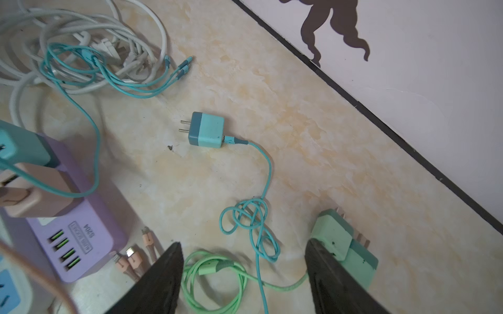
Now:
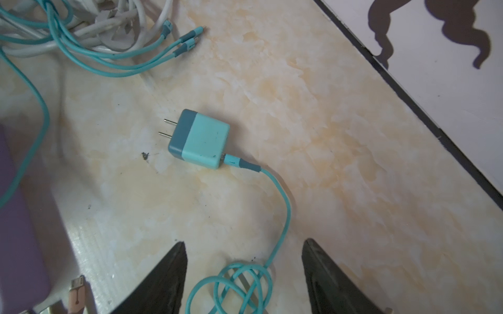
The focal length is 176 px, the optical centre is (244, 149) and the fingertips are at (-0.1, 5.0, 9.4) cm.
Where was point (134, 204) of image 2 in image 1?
[170, 179]
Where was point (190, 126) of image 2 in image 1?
[200, 121]
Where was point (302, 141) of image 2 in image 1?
[271, 122]
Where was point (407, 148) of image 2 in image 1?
[337, 115]
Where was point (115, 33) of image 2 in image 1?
[139, 70]
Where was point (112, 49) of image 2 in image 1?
[135, 80]
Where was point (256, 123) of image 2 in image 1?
[239, 115]
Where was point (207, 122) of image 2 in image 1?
[210, 117]
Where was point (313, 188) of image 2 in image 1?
[283, 150]
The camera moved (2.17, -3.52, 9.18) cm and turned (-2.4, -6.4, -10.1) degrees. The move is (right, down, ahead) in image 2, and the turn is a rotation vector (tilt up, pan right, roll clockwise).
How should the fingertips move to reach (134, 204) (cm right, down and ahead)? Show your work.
Match in image 1: (170, 179)
Lens distortion: small
Without the rotation = (170, 179) rotated by (2.4, 6.4, 10.1) degrees = (189, 159)
Disparity in x = 189 - 134 = 55 px
Pixels from centre = 189 - 244 = -55 px
Depth = (focal length × move right - pixels from centre × move ahead) / disparity = (176 × 2.17 - (-55) × 9.18) / 55 = (381.92 - (-504.9)) / 55 = 886.82 / 55 = 16.1 cm
Right of the camera ≈ -10.0 cm
Down from the camera ≈ 4.8 cm
From the fingertips = (right, down, depth) - fingertips = (-10.0, 4.8, 16.1) - (-0.1, 5.0, 9.4) = (-9.9, -0.2, 6.7) cm
Would closing now pinch that exact spot? no
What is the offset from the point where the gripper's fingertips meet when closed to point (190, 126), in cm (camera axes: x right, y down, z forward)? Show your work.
Match in image 1: (200, 121)
Lens distortion: small
Without the rotation = (200, 121) rotated by (2.4, 6.4, 10.1) degrees = (226, 109)
Disparity in x = 226 - 190 = 36 px
Pixels from centre = 226 - 244 = -18 px
Depth = (focal length × move right - pixels from centre × move ahead) / disparity = (176 × 2.17 - (-18) × 9.18) / 36 = (381.92 - (-165.24)) / 36 = 547.16 / 36 = 15.2 cm
Right of the camera ≈ -4.6 cm
Down from the camera ≈ -1.8 cm
From the fingertips = (right, down, depth) - fingertips = (-4.6, -1.8, 15.2) - (-0.1, 5.0, 9.4) = (-4.5, -6.8, 5.8) cm
Would closing now pinch that exact spot? no
